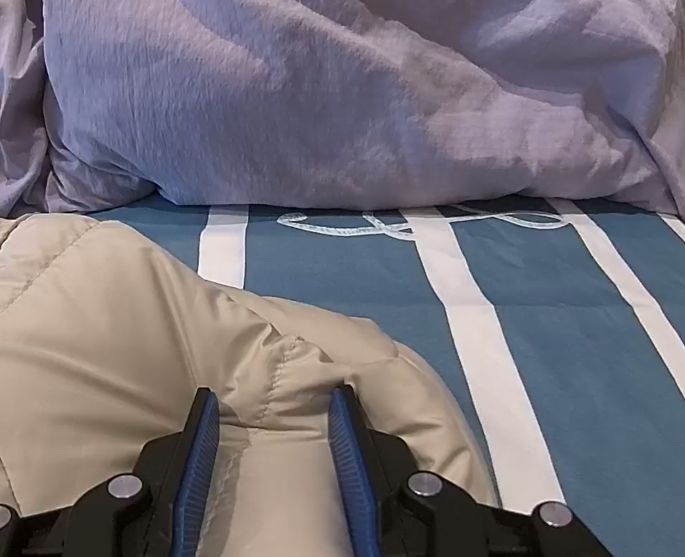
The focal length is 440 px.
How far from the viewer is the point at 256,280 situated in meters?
0.24

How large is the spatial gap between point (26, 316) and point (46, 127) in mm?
254

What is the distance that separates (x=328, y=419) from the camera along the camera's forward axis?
0.376 ft

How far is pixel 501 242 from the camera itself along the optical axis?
28.1 cm

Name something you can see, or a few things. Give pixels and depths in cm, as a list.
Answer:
- jacket (75,371): 9.6 cm

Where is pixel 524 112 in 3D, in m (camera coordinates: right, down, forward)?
(0.132, -0.116, 0.279)

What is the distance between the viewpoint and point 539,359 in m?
0.20

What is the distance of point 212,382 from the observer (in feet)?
0.39

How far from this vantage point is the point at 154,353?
4.41 inches

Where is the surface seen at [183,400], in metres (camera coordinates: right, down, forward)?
(-0.043, 0.033, 0.111)

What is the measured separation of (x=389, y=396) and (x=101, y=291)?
0.09 m

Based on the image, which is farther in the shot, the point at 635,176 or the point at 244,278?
the point at 635,176

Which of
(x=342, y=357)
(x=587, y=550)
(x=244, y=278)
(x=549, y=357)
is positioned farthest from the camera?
(x=244, y=278)

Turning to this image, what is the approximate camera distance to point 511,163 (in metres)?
0.28

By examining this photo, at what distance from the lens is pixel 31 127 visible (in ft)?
0.87

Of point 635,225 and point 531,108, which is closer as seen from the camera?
point 531,108

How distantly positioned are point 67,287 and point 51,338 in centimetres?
1.8

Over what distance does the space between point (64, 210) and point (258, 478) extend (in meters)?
0.29
